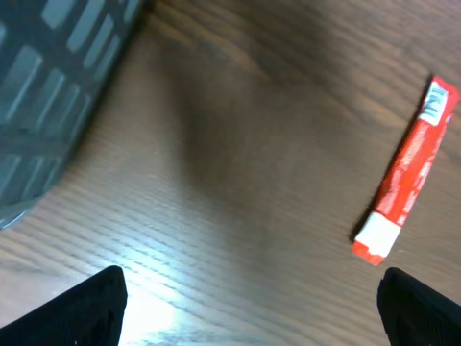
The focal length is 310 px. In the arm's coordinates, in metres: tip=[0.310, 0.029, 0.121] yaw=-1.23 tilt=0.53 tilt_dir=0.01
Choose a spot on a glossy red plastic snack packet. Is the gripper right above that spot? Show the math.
Glossy red plastic snack packet: pixel (406, 174)
Where the gripper would land: (213, 227)
Gap right in the image ~ 0.145 m
Gap up in the image ~ 0.041 m
Image right, in the arm's axes = (cos(yaw), sin(yaw)) = (cos(-1.23), sin(-1.23)) = (0.334, -0.942)
Image up, in the arm's axes = (-sin(yaw), cos(yaw)) = (0.942, 0.334)
Move = gap right * image right + gap up * image up = 0.145 * (0.334, -0.942) + 0.041 * (0.942, 0.334) = (0.087, -0.123) m
Target = tip + move = (0.310, 0.029) + (0.087, -0.123) = (0.397, -0.094) m
Distance to move = sqrt(0.087**2 + (-0.123)**2) = 0.151 m
Lined up (within 0.02 m)? 0.151 >= 0.02, so no
